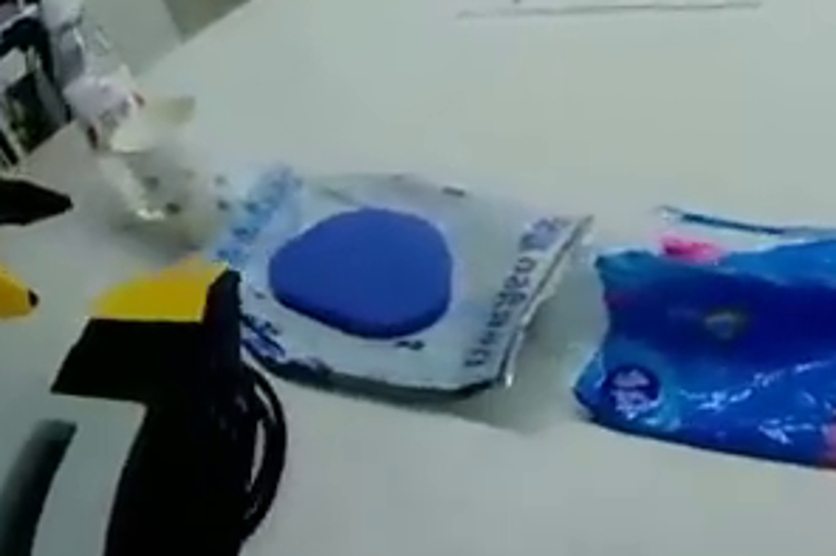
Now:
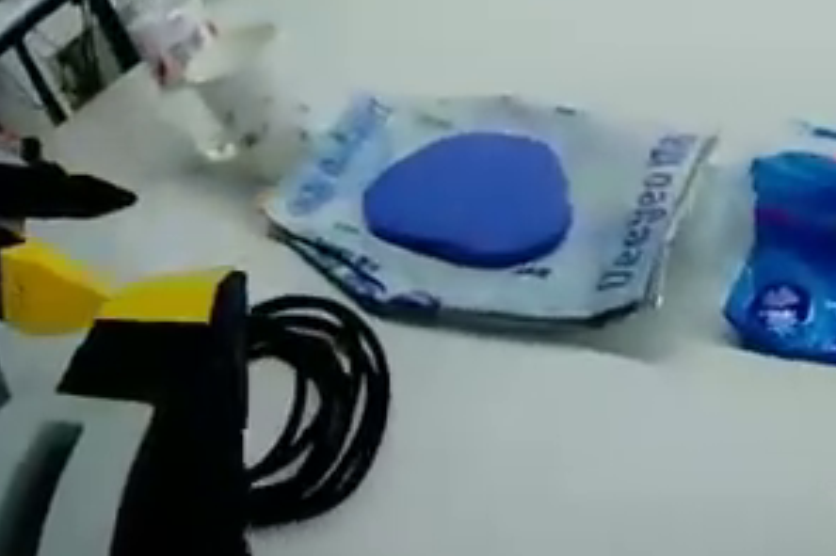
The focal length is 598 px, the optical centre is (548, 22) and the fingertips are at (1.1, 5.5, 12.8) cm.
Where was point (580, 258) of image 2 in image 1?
[452, 334]
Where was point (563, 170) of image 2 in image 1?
[447, 248]
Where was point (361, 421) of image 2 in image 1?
[260, 467]
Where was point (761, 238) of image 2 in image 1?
[614, 324]
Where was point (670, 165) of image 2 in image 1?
[538, 250]
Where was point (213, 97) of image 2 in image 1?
[138, 166]
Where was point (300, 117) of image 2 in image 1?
[218, 188]
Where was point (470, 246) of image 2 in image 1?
[359, 317]
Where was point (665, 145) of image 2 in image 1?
[538, 229]
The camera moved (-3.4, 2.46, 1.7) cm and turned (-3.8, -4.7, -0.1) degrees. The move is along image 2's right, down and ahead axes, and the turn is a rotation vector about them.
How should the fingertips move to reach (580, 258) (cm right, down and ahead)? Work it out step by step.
Same point in image 1: (452, 334)
Lens distortion: too large to triangulate
Estimated depth ≈ 21.8 cm
Right of the camera ≈ 1.2 cm
Down from the camera ≈ 9.1 cm
From the fingertips = (right, down, depth) - fingertips = (1.2, 9.1, 21.8) - (1.1, 5.5, 12.8) = (0.1, 3.6, 9.0) cm
If I closed now, would that point be between the fingertips? no
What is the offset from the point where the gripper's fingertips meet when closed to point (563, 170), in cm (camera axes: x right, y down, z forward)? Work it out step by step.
Same point in image 1: (447, 248)
Lens distortion: too large to triangulate
Estimated depth ≈ 26.4 cm
Right of the camera ≈ 0.7 cm
Down from the camera ≈ 6.7 cm
From the fingertips = (right, down, depth) - fingertips = (0.7, 6.7, 26.4) - (1.1, 5.5, 12.8) = (-0.4, 1.2, 13.6) cm
If I closed now, would that point be between the fingertips? no
